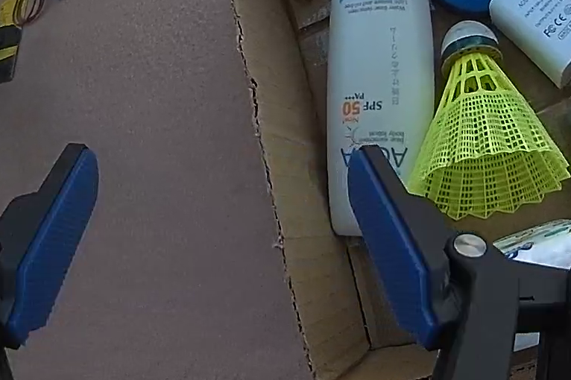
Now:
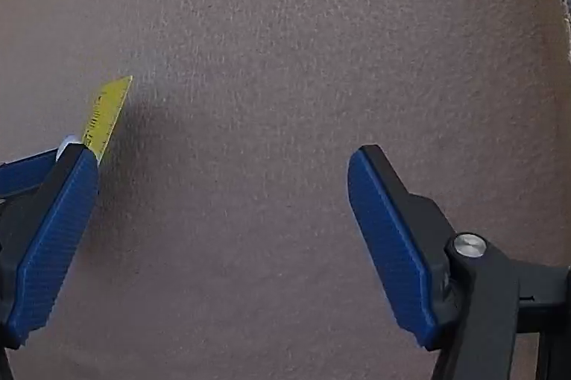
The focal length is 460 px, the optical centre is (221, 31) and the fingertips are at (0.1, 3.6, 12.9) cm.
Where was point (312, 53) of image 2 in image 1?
[139, 136]
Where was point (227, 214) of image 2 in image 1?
[103, 265]
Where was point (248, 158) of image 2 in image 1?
[109, 222]
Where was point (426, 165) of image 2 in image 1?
[226, 210]
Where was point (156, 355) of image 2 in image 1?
out of view
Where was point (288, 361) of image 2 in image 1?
[160, 374]
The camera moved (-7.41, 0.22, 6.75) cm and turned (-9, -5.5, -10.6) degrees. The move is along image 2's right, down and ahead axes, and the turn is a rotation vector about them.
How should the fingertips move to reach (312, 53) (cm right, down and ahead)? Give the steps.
Same point in image 1: (139, 136)
Lens distortion: small
Without the rotation = (139, 136) rotated by (9, 5.5, 10.6) degrees = (174, 49)
Disparity in x = 174 - 312 = -138 px
Pixels from centre = 174 - 221 = -47 px
Depth = (focal length * move right - pixels from centre * move ahead) / disparity = (460 * (-7.41) - (-47) * 6.75) / (-138) = (-3408.6 - (-317.25)) / (-138) = -3091.35 / (-138) = 22.4 cm
Right of the camera = (x - centre x) * depth / focal length = (312 - 221) * 22.4 / 460 = 4.4 cm
Down from the camera = (y - centre y) * depth / focal length = (53 - 31) * 22.4 / 460 = 1.1 cm
From the fingertips = (right, down, depth) - fingertips = (4.4, 1.1, 22.4) - (0.1, 3.6, 12.9) = (4.3, -2.5, 9.5) cm
Between the fingers? no
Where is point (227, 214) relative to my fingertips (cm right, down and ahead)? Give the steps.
Same point in image 1: (103, 265)
Lens distortion: too large to triangulate
Depth by eye: about 21.1 cm
Right of the camera: about 0.3 cm
Down from the camera: about 8.9 cm
From the fingertips = (right, down, depth) - fingertips = (0.3, 8.9, 21.1) - (0.1, 3.6, 12.9) = (0.2, 5.3, 8.2) cm
Between the fingers? no
